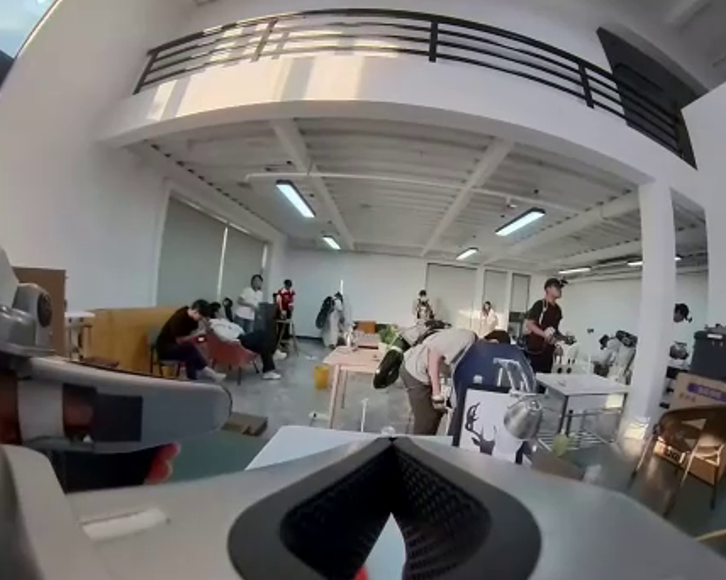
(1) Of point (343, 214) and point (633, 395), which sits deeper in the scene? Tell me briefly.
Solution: Comparing point (633, 395) and point (343, 214), the more distant object is point (343, 214).
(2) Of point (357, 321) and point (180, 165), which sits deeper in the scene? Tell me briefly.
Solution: Comparing point (180, 165) and point (357, 321), the more distant object is point (357, 321).
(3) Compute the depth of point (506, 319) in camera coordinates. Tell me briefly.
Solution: Looking through the camera, point (506, 319) is about 4.27 metres away.
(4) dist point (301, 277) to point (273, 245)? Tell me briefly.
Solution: The distance of point (301, 277) from point (273, 245) is about 0.82 metres.
